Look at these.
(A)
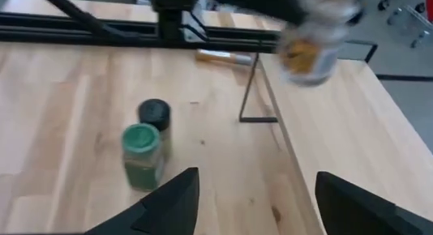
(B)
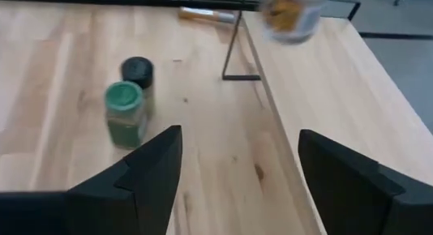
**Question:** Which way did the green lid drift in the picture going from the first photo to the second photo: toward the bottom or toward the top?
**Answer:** toward the top

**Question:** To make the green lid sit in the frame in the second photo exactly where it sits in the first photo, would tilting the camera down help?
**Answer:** no

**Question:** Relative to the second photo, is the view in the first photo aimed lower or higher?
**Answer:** higher

